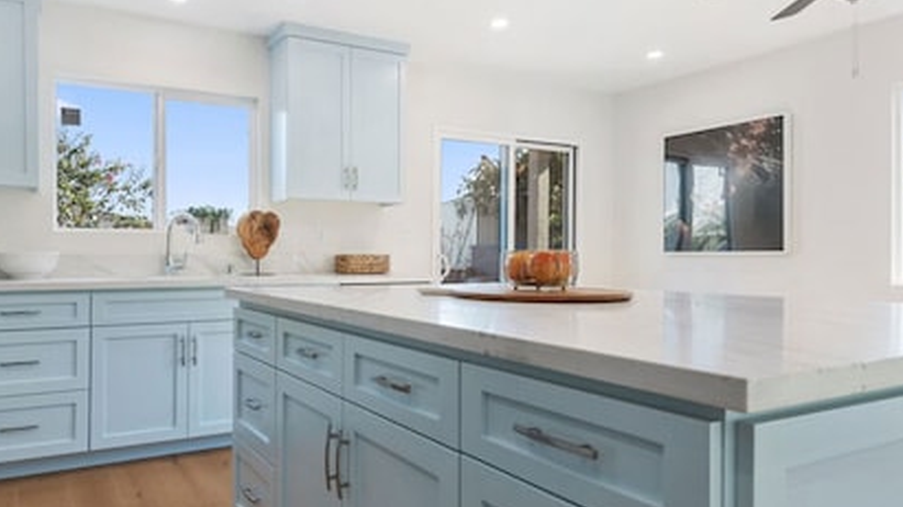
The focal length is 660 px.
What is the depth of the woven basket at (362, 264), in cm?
457.0
